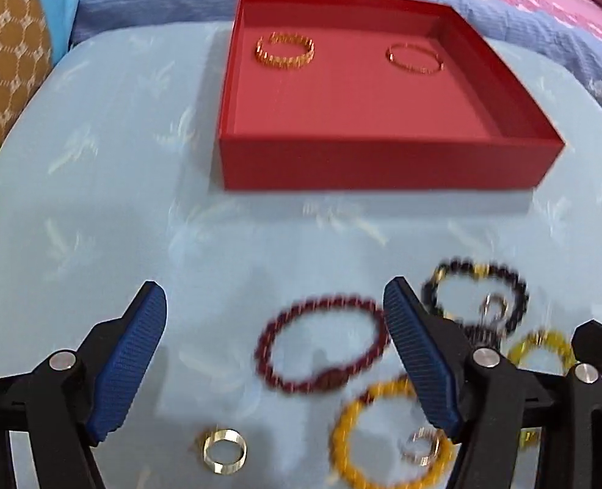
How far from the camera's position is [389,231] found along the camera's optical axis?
227mm

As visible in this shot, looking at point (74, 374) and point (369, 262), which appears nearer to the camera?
point (74, 374)

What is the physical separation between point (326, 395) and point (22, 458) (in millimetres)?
164

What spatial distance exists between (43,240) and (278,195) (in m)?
0.157

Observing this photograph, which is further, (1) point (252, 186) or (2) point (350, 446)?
(1) point (252, 186)

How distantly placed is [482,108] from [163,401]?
0.341 metres

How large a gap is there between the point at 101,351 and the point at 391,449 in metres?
0.144

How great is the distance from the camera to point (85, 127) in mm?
255

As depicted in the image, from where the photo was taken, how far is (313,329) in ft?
0.631

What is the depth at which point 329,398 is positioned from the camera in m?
0.174

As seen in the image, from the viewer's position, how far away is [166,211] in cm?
22.1

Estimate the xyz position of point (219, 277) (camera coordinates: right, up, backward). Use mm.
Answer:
(-44, -19, -203)

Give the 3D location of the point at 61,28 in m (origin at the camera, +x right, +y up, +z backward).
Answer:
(-0.274, 0.238, -0.312)

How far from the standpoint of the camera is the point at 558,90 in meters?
0.350

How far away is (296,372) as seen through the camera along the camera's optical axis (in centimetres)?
17.9

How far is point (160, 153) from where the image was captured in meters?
0.247

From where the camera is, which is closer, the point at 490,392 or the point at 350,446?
the point at 490,392
